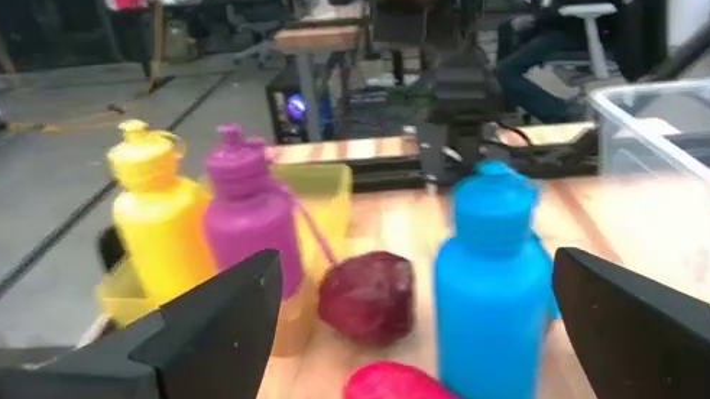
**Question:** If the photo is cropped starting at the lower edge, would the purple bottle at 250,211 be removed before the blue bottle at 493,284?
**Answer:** no

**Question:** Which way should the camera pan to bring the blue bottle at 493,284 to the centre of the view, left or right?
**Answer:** right

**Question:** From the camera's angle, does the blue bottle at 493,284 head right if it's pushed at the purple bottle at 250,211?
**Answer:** no

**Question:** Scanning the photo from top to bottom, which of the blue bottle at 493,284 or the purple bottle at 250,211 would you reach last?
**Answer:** the blue bottle

